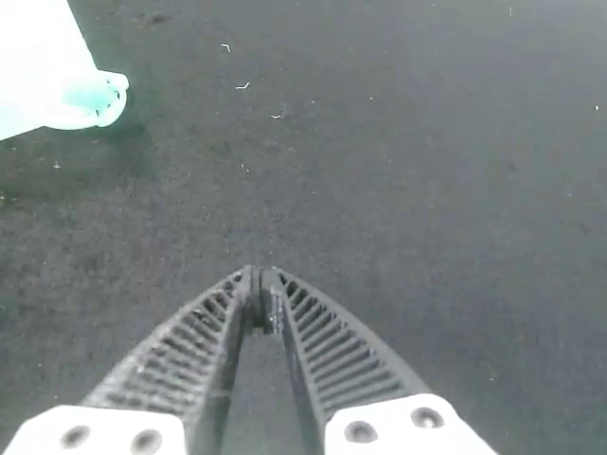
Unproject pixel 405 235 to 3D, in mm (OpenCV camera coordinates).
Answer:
(49, 4, 220)

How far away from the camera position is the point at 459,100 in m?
0.273

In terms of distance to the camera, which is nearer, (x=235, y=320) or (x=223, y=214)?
(x=235, y=320)

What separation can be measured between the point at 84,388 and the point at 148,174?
101 mm

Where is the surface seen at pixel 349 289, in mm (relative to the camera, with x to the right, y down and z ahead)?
(18, 29, 200)

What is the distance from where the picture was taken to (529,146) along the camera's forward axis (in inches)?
10.33

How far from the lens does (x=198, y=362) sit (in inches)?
3.62

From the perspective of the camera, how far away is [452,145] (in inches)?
10.00

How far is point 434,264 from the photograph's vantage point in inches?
8.43

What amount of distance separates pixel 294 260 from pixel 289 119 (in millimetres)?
87

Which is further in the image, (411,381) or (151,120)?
(151,120)

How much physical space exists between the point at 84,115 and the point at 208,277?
0.105 meters

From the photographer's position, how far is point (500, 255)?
0.223 metres

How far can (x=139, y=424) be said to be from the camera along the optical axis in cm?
7.2

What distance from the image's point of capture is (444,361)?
18.9 cm

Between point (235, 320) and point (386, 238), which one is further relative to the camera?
point (386, 238)

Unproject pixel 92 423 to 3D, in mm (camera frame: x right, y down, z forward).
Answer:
(-37, 33, 72)

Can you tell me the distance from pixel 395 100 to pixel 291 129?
0.071 metres

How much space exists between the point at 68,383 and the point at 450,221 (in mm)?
190

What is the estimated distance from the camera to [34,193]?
0.653ft

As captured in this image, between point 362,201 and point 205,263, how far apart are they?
0.286 feet
